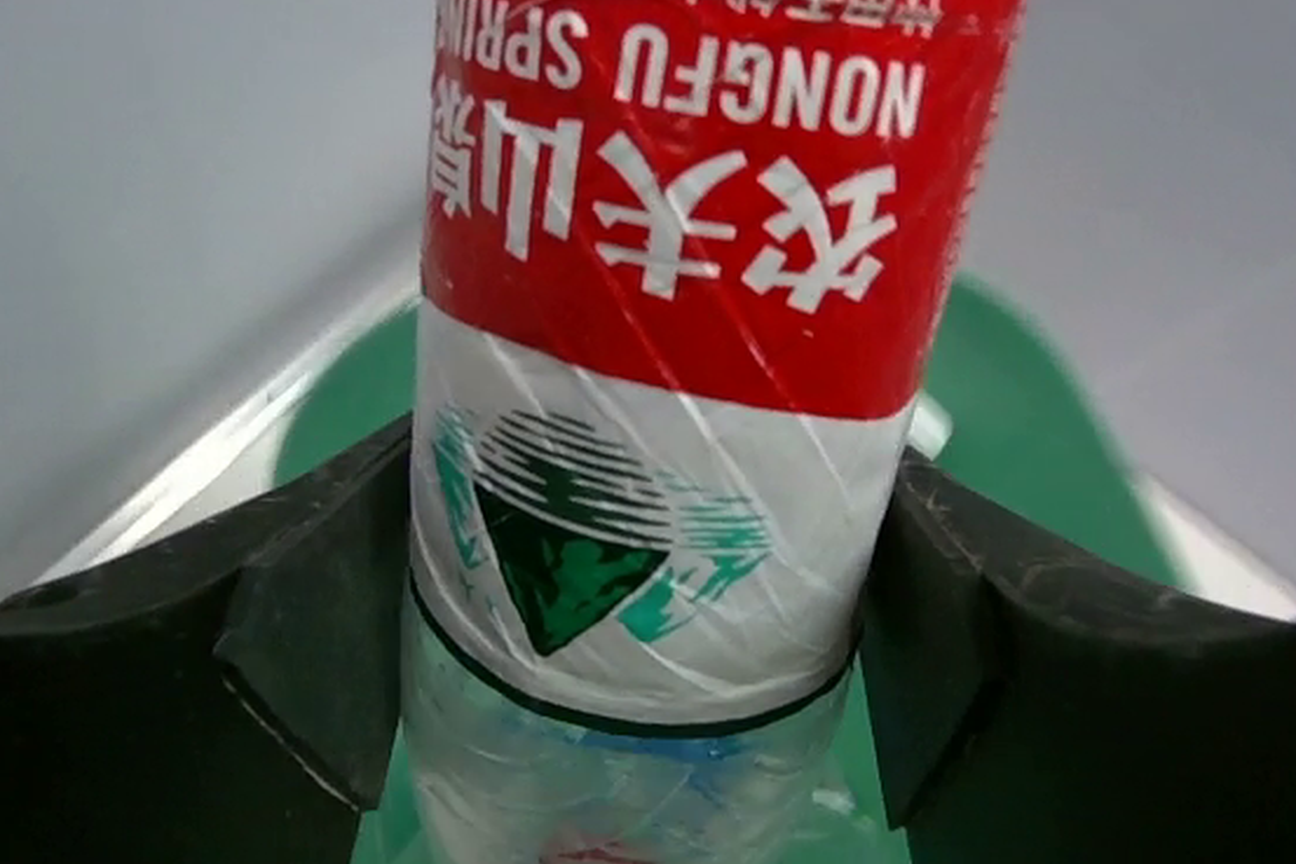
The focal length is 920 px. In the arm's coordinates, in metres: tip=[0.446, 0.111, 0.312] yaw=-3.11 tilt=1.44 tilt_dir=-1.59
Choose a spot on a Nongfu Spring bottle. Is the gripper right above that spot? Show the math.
Nongfu Spring bottle: pixel (690, 160)
Spot straight below the gripper: (638, 435)
Offset right in the picture ≈ -0.018 m (measured in the arm's xy plane; from this camera angle, the point appears right of the landing spot)
Offset up in the picture ≈ -0.012 m (measured in the arm's xy plane; from this camera angle, the point appears above the landing spot)
Picture right, in the arm's axes = (cos(yaw), sin(yaw)) = (cos(-3.11), sin(-3.11)) = (-1.000, -0.032)
Picture up, in the arm's axes = (-sin(yaw), cos(yaw)) = (0.032, -1.000)
Move = offset right × picture right + offset up × picture up = -0.018 × (-1.000, -0.032) + (-0.012) × (0.032, -1.000) = (0.018, 0.013) m
Goal = tip + move = (0.446, 0.111) + (0.018, 0.013) = (0.464, 0.124) m
Distance to move = √(0.018² + 0.013²) = 0.022 m
Lined up (within 0.02 m)? 0.022 ≥ 0.02, so no
